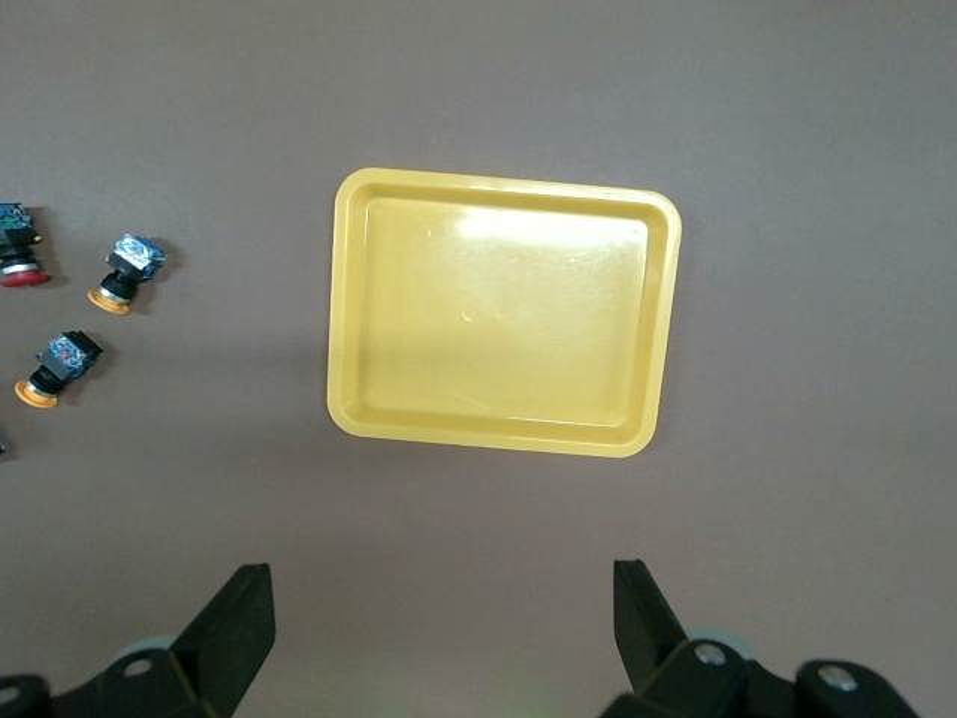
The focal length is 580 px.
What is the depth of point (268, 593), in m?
0.148
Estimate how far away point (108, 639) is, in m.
0.660
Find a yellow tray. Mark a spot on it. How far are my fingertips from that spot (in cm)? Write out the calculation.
Where the fingertips would meet: pixel (443, 572), depth ≈ 16.4 cm
Yellow tray: pixel (503, 305), depth ≈ 59.4 cm
Ahead = object depth - fingertip depth = 59.4 - 16.4 = 43.0 cm
Right of the fingertips ≈ 3.2 cm
Down from the fingertips ≈ -11.7 cm
Straight-line distance = √(ahead² + right² + down²) = √(43.0² + 3.2² + (-11.7)²) = 44.7 cm
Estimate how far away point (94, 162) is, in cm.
58.0
